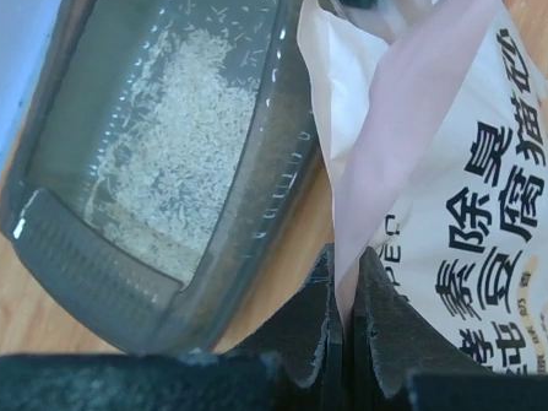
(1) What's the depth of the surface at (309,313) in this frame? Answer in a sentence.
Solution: The surface at (309,313) lies at roughly 9.9 cm from the camera.
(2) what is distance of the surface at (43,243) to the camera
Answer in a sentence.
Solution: The surface at (43,243) lies at roughly 48.4 cm from the camera.
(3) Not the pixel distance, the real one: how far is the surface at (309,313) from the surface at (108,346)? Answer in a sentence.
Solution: As the crow flies, the surface at (309,313) to the surface at (108,346) is 48.7 cm.
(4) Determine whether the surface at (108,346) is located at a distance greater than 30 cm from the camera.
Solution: yes
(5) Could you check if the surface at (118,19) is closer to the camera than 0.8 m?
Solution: yes
